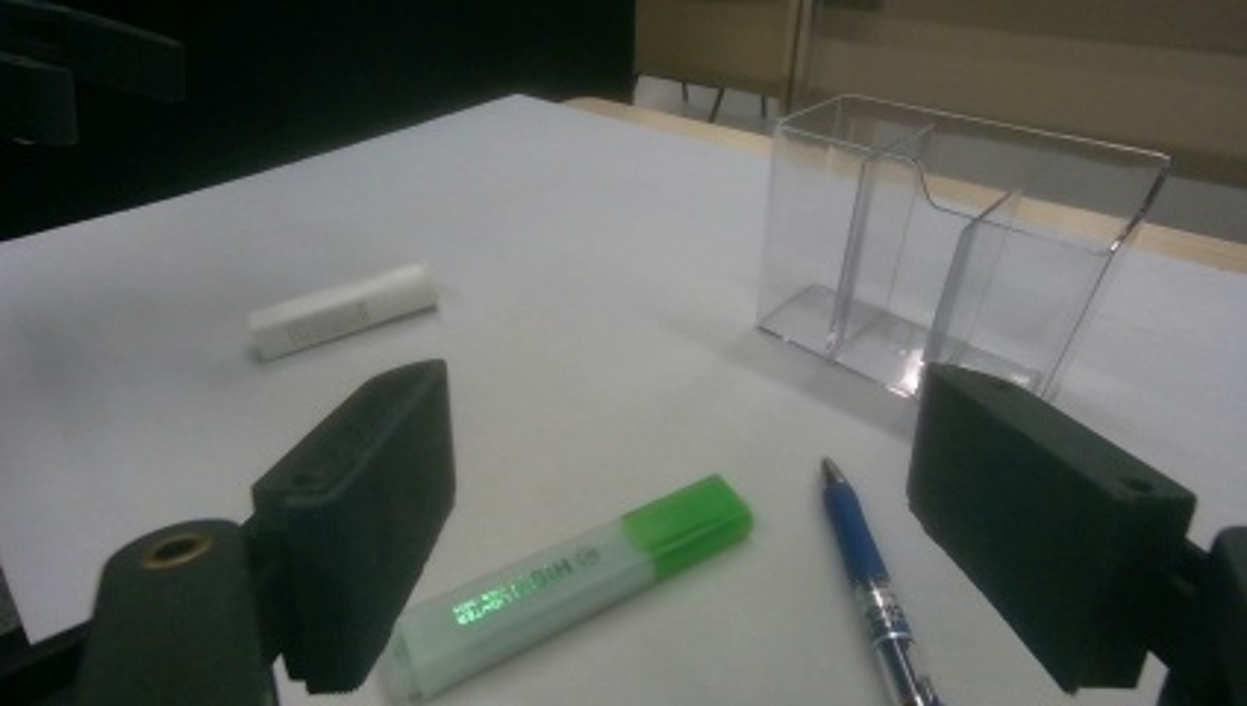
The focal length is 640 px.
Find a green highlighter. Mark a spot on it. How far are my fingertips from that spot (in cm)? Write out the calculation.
Where the fingertips would meet: at (673, 390), depth ≈ 11.2 cm
Green highlighter: at (501, 613), depth ≈ 18.4 cm
Forward = object depth - fingertip depth = 18.4 - 11.2 = 7.2 cm
Right of the fingertips ≈ -4.4 cm
Down from the fingertips ≈ 6.8 cm
Distance = √(forward² + right² + down²) = √(7.2² + (-4.4)² + 6.8²) = 10.8 cm
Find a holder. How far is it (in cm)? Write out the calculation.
Pixel: (954, 219)
Edges: (767, 224), (1097, 286)
Span in the image = √((1097 - 767)² + (286 - 224)²) = 336 px
True span ≈ 12.2 cm
Distance = focal length · true span / span in the image = 640 · 12.2 / 336 = 23.2 cm
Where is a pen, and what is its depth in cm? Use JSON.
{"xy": [886, 613], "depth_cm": 18.7}
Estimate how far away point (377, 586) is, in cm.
7.2
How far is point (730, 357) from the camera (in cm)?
30.5
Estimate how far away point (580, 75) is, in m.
1.38
